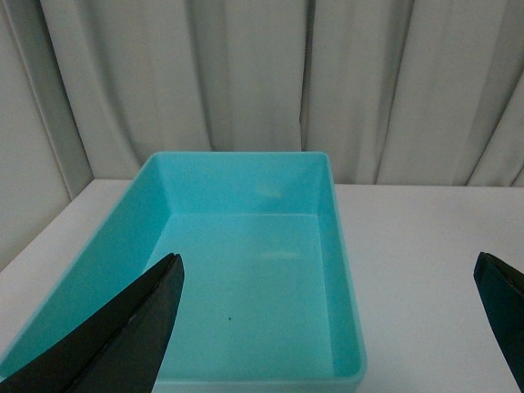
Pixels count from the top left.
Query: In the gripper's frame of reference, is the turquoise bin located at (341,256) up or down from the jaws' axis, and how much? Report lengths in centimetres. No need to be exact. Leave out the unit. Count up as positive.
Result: -15
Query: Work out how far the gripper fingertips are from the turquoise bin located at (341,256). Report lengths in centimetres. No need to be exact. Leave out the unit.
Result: 22
